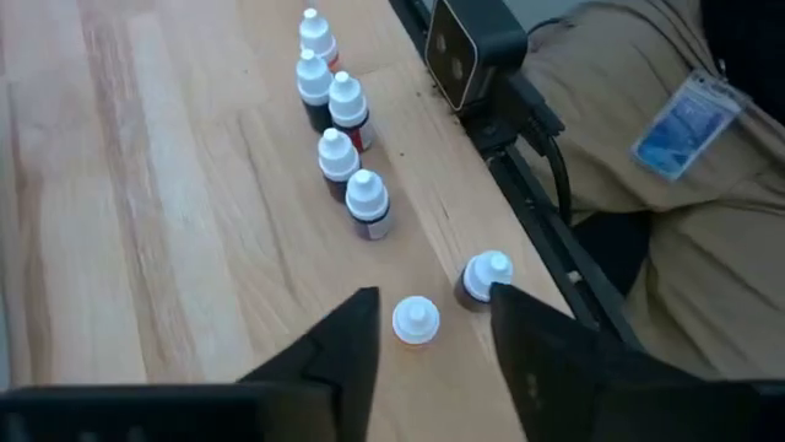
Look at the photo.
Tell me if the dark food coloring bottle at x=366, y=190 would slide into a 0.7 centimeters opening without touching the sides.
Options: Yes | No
No
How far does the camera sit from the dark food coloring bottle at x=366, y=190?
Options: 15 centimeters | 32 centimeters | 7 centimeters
15 centimeters
